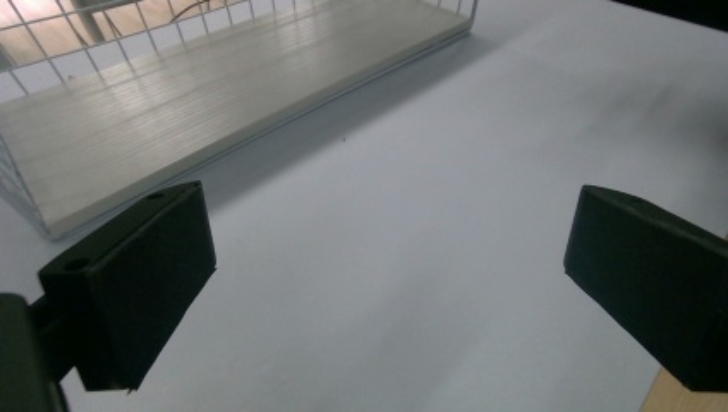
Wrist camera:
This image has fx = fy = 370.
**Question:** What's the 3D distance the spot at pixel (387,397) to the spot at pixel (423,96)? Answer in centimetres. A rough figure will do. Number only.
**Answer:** 23

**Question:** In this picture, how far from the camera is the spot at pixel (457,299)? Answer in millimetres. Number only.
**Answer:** 189

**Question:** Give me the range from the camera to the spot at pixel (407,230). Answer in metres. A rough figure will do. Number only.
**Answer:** 0.22

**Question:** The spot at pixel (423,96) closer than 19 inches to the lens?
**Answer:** yes

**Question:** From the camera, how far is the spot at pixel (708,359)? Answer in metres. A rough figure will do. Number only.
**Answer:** 0.06

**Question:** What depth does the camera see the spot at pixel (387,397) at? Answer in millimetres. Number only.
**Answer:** 158

